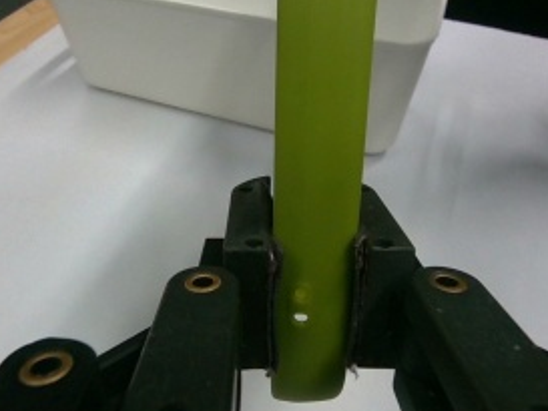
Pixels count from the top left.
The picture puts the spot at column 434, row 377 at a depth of 7 centimetres.
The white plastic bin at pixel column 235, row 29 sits 27 centimetres from the camera.
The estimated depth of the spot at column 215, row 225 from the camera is 28 centimetres.
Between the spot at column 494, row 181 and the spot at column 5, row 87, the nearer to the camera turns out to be the spot at column 494, row 181.
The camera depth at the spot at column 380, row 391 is 22 centimetres.
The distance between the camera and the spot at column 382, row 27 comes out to 33 centimetres.
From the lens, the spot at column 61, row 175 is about 30 centimetres away.
